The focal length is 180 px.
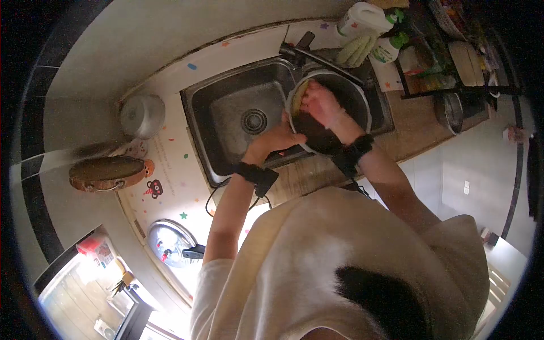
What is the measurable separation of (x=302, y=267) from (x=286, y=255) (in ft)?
0.097

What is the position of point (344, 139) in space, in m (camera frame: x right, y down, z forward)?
(0.147, -0.081, 0.345)

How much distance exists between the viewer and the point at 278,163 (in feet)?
1.813

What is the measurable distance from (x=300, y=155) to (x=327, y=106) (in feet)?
0.736

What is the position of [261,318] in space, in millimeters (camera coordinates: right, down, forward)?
(-16, 162, 152)

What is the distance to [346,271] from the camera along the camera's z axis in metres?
0.157

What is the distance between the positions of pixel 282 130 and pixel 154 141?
1.515 ft

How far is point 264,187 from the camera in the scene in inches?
16.10

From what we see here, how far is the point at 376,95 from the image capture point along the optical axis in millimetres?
538

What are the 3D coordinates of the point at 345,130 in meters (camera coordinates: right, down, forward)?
(0.148, -0.100, 0.340)

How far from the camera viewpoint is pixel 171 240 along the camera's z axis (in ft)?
1.869

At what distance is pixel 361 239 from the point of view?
192 millimetres

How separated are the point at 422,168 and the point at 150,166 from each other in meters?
2.185

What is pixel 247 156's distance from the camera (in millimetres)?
371

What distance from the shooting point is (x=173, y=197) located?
1.802 ft

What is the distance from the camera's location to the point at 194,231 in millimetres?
573
